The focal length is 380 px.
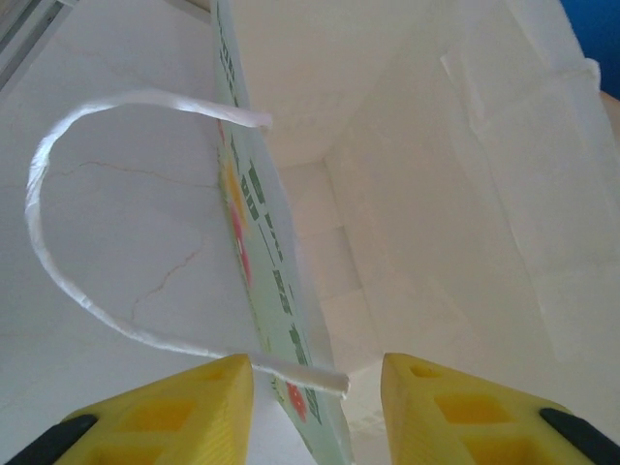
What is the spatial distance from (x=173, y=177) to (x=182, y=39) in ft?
0.485

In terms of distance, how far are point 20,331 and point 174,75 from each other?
0.264 meters

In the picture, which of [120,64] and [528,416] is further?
[120,64]

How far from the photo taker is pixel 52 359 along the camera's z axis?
0.994ft

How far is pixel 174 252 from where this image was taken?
0.342m

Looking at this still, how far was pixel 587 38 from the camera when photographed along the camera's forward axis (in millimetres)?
291

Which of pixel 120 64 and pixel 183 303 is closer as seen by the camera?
pixel 183 303

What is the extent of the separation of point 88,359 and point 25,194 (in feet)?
0.493

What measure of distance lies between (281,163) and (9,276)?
0.250 metres

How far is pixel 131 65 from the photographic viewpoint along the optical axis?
365mm

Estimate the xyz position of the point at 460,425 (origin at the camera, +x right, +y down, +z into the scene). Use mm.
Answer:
(24, 31, 61)

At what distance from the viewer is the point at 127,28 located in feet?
1.218

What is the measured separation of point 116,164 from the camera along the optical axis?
344 mm

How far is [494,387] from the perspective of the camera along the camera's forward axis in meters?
0.072

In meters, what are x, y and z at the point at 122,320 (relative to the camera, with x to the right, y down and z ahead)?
(-0.159, 0.075, 0.320)

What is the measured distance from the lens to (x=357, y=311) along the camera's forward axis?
37.2 centimetres

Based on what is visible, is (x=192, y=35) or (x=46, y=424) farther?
(x=192, y=35)

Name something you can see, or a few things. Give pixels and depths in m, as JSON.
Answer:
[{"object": "twisted paper handle", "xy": [35, 195], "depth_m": 0.322}]
